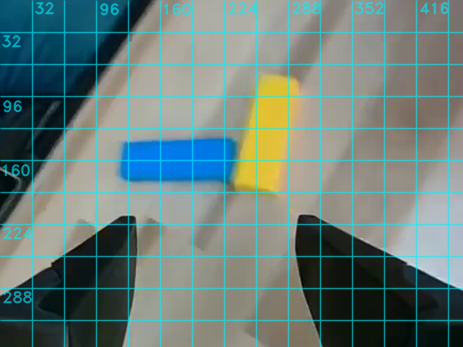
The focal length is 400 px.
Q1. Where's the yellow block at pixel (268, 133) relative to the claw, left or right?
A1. right

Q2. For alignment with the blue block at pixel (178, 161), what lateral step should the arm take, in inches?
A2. 0.4 in left

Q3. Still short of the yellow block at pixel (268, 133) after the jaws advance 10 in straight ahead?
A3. no

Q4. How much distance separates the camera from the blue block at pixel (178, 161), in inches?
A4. 10.0 in

